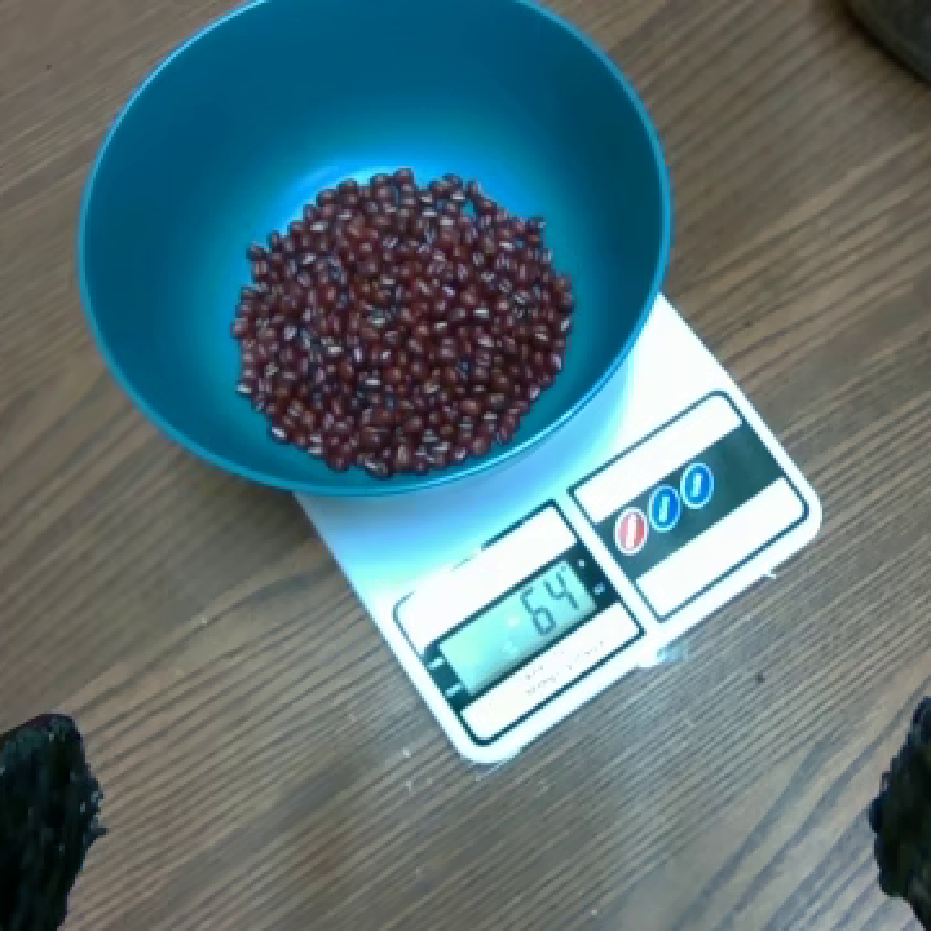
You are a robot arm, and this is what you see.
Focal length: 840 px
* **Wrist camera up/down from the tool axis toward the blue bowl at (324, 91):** Up.
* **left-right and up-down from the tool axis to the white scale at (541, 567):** 0.014 m to the right; 0.086 m down.
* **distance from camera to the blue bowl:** 0.287 m.
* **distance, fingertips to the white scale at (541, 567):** 0.195 m.
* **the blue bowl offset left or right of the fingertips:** 0.061 m to the left.
